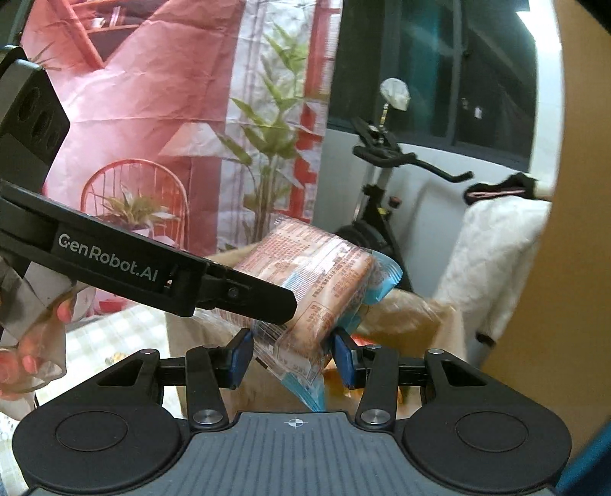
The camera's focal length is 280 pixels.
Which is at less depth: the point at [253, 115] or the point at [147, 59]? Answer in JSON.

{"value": "point at [147, 59]"}

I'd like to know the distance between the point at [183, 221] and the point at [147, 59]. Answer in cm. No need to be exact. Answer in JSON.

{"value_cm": 63}

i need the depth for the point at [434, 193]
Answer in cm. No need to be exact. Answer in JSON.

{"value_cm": 128}

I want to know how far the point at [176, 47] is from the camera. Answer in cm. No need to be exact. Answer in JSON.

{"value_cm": 70}

